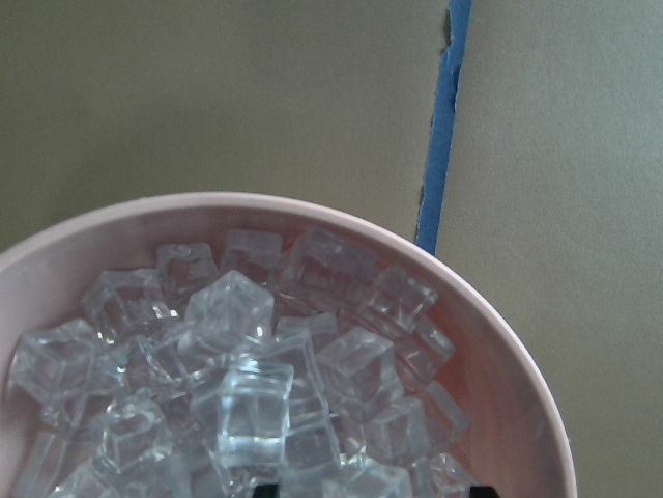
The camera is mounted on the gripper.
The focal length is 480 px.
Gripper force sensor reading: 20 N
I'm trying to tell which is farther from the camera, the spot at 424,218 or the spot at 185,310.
the spot at 424,218

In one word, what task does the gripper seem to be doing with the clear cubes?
Scooping

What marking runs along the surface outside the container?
A strip of blue tape

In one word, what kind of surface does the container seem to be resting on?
Table

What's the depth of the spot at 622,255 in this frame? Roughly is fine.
23 cm

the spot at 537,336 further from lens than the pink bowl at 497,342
yep

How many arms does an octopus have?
An octopus has eight arms.

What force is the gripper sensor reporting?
The gripper force sensor reports 20 N.

